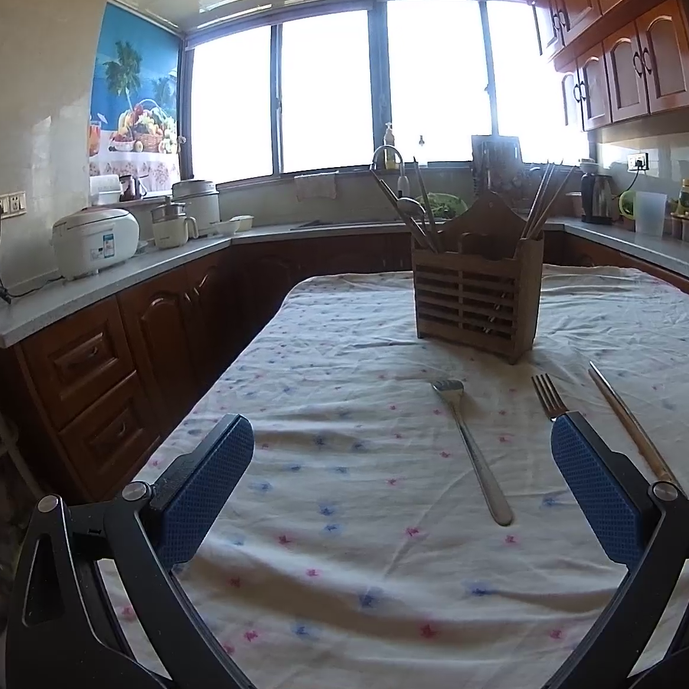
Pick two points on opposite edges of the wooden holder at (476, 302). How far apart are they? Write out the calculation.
True span ≈ 15.4 cm
Opposite edges: (415, 307), (539, 299)
Apparent span = sqrt((539 - 415)^2 + (307 - 299)^2) = 124 px
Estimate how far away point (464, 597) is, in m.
0.14
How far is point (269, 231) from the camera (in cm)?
157.8
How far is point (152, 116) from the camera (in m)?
1.57
